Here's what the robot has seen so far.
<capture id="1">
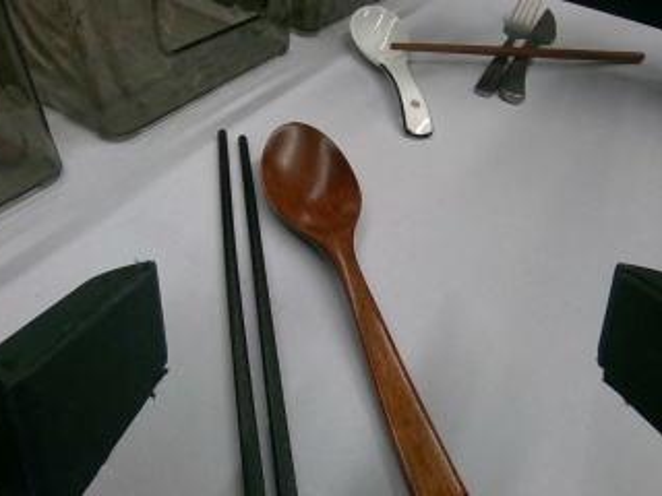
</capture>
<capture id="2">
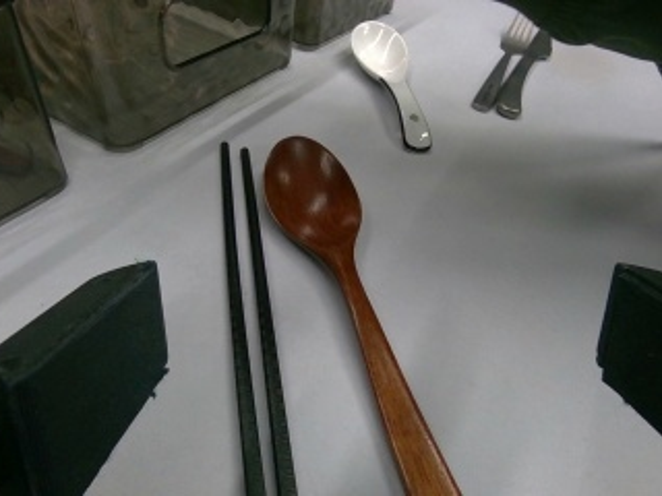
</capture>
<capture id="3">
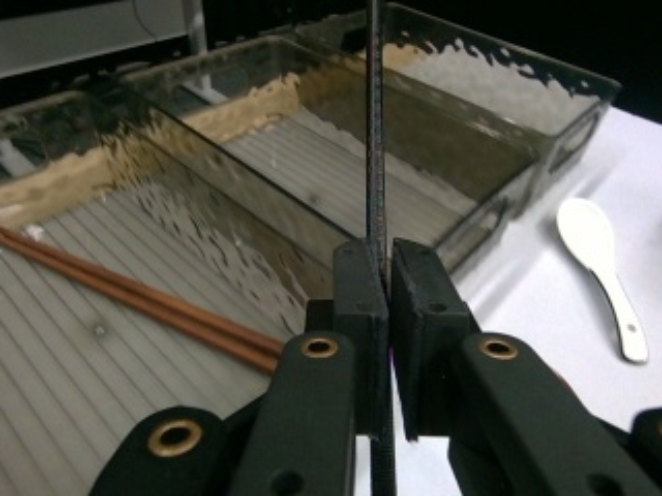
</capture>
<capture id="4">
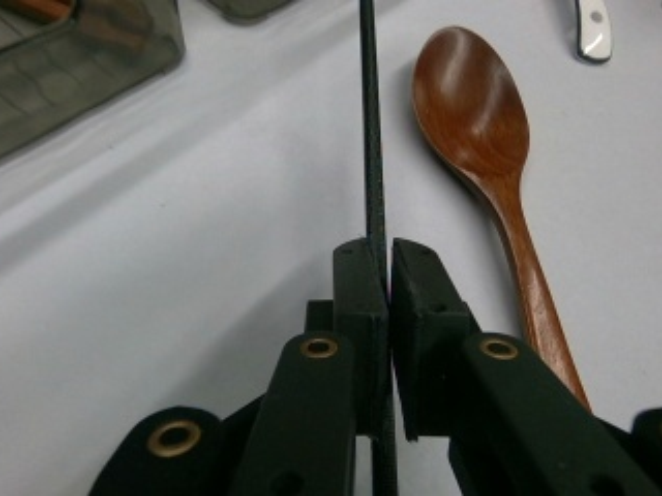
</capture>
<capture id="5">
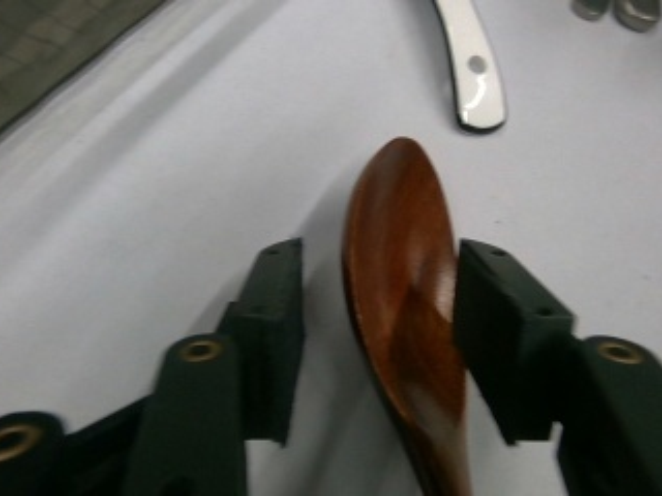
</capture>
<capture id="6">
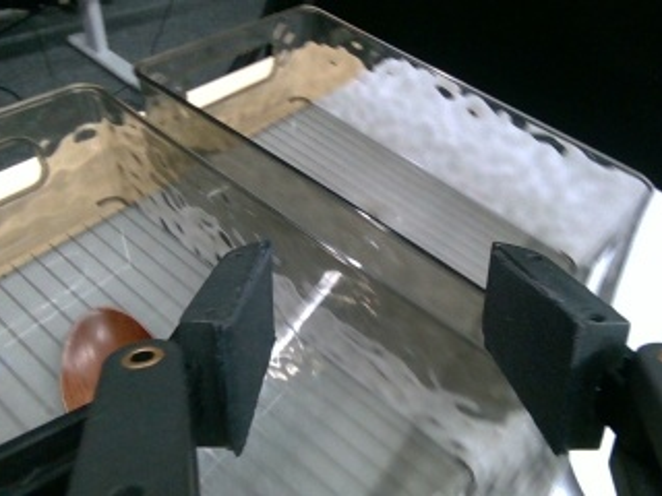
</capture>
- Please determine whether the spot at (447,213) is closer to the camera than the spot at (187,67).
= No
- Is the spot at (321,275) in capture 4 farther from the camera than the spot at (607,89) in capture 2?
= No
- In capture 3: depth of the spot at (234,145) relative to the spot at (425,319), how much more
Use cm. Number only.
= 32.9
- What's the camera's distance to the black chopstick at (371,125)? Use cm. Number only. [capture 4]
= 12.9
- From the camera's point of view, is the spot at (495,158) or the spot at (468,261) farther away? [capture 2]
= spot at (495,158)
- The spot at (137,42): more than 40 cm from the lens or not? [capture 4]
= No
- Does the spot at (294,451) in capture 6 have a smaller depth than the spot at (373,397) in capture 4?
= No
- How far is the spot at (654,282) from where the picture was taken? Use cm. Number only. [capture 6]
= 30.9
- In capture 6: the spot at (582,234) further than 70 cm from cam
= No
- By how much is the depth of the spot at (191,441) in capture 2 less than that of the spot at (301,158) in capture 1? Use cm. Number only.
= 6.8
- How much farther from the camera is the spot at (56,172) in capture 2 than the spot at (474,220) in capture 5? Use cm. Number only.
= 6.1
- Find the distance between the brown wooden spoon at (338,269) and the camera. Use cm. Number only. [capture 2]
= 17.1
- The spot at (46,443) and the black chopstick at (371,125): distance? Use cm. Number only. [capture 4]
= 11.4
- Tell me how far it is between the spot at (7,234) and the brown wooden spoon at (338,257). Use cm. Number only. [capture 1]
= 12.4
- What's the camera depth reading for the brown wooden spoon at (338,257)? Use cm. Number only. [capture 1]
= 16.9
